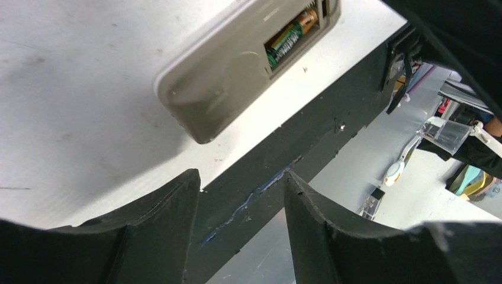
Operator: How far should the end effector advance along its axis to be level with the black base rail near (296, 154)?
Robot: about 8 cm
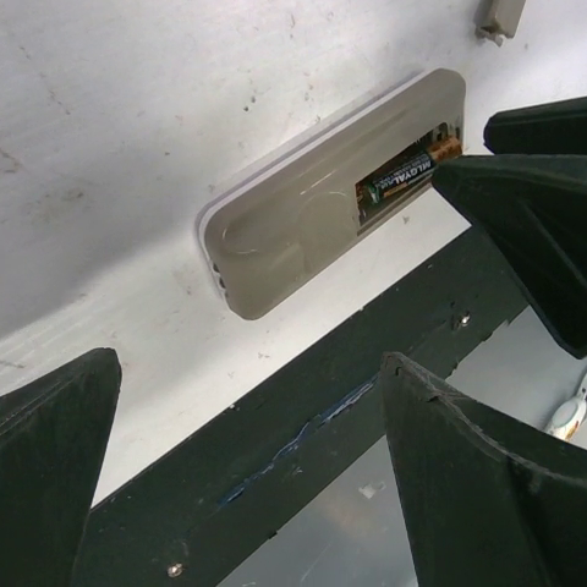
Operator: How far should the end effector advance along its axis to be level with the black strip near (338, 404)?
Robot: about 7 cm
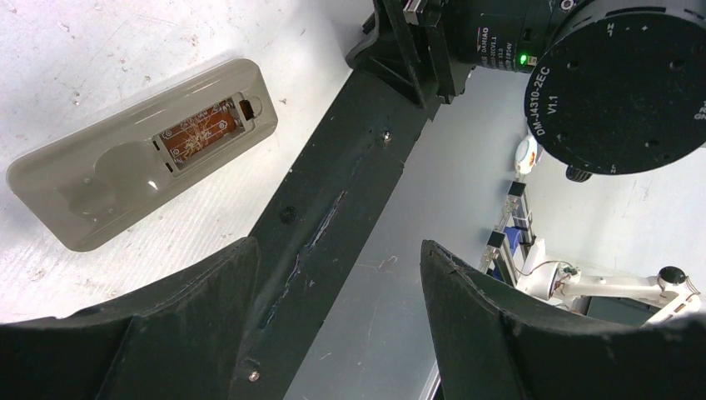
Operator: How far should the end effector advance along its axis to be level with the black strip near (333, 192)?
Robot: about 13 cm
